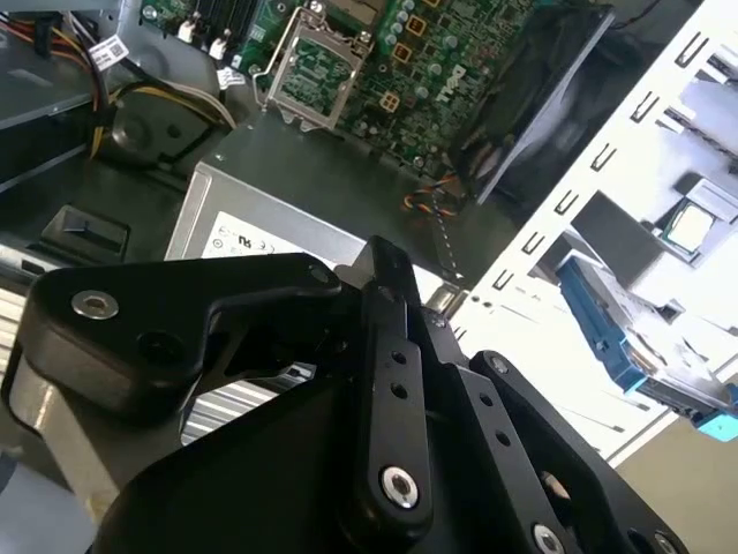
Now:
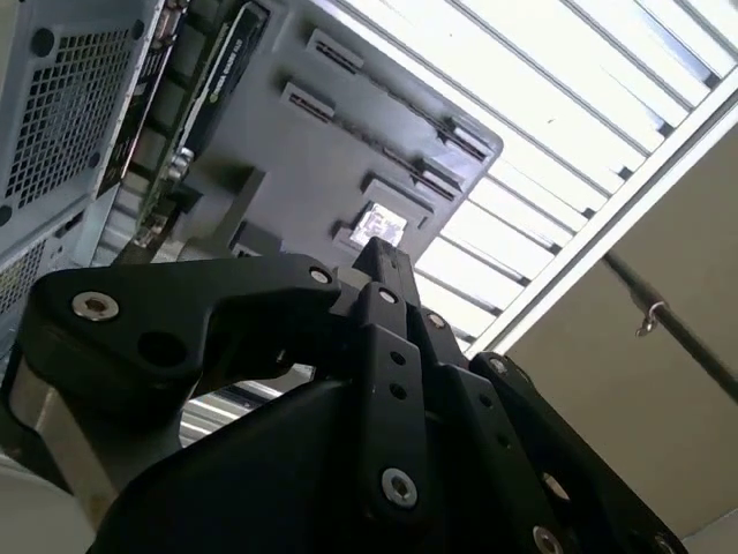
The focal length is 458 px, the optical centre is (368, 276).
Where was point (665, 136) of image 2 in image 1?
out of view
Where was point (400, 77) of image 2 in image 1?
out of view
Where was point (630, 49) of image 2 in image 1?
out of view
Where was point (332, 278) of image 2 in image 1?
on the gripper
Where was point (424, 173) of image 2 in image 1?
out of view
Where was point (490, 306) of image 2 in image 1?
out of view
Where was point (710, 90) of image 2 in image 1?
out of view
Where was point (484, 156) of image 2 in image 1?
out of view
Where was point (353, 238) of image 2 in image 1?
[664, 239]
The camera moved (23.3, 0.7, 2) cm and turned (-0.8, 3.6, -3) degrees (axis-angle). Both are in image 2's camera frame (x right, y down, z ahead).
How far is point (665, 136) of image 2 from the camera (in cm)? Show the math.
In image 1: out of view, so can't triangulate
Depth ≈ 34.5 cm
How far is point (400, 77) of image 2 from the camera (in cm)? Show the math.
In image 1: out of view, so can't triangulate
Depth ≈ 31.1 cm
